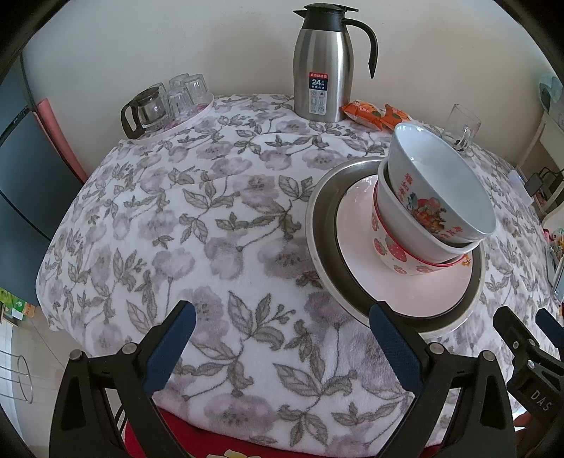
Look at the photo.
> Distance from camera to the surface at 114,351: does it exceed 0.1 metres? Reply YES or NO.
YES
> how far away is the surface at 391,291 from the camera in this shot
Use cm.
18 centimetres
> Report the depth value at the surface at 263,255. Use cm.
26 centimetres
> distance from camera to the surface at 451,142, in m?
0.35 metres
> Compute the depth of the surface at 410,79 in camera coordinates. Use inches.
15 inches
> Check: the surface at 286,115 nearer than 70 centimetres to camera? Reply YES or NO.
YES
